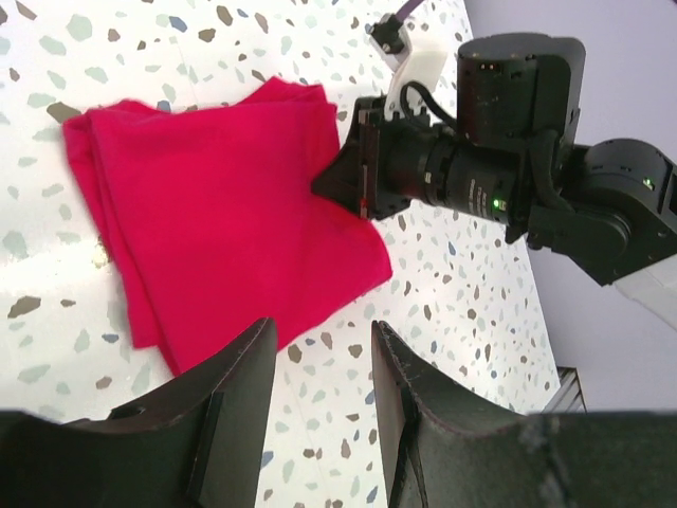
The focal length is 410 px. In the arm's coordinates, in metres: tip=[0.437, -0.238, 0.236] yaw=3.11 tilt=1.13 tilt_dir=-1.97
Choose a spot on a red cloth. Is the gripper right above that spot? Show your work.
Red cloth: pixel (219, 238)
Spot straight below the gripper: (160, 323)
Gap right in the picture ~ 0.041 m
Gap up in the picture ~ 0.070 m
Picture right, in the arm's axes = (cos(yaw), sin(yaw)) = (cos(3.11), sin(3.11)) = (-1.000, 0.032)
Picture up, in the arm's axes = (-sin(yaw), cos(yaw)) = (-0.032, -1.000)
Move = gap right * picture right + gap up * picture up = 0.041 * (-1.000, 0.032) + 0.070 * (-0.032, -1.000) = (-0.043, -0.069) m
New position = tip + move = (0.437, -0.238) + (-0.043, -0.069) = (0.394, -0.307) m
Length of the move = sqrt((-0.043)**2 + (-0.069)**2) = 0.081 m
Lined up (within 0.02 m)? 0.081 >= 0.02, so no
